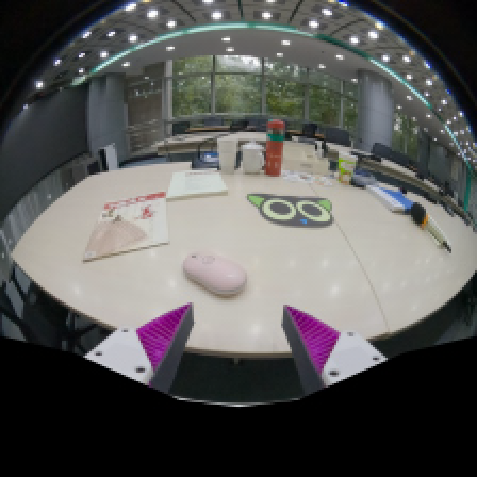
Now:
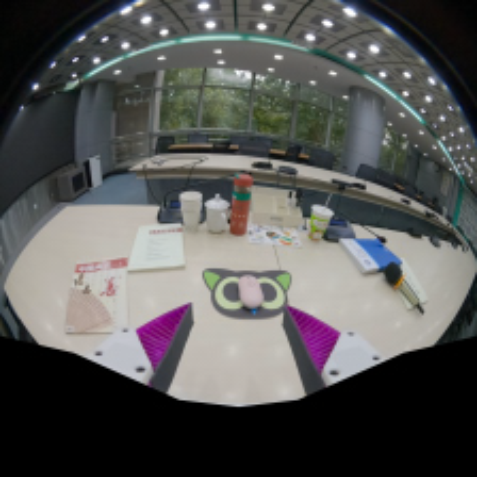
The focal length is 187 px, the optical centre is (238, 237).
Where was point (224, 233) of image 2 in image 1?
[260, 174]
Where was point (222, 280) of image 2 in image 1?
[267, 200]
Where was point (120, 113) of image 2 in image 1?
[131, 106]
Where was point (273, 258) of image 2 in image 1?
[311, 190]
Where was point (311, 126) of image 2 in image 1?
[324, 111]
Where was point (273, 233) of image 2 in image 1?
[305, 176]
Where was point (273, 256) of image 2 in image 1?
[310, 189]
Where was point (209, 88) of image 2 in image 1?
[220, 75]
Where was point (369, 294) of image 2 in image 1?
[402, 226]
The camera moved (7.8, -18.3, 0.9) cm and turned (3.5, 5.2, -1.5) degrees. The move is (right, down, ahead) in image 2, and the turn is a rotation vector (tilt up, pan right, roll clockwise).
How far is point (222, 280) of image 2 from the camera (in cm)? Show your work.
Same point in image 1: (267, 200)
Lens distortion: small
With the camera's turn undone = (267, 200) rotated by (-3.5, -5.2, 1.5) degrees = (250, 213)
Parallax in y = 213 - 280 = -67 px
Pixels from centre = 213 - 237 = -24 px
Depth = (focal length * move down - pixels from centre * move ahead) / parallax = (187 * (-18.3) - (-24) * 0.9) / (-67) = (-3422.1 - (-21.6)) / (-67) = -3400.5 / (-67) = 50.8 cm
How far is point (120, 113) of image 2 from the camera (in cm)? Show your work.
Same point in image 1: (131, 106)
Lens distortion: too large to triangulate
Depth by eye ~ 356.1 cm
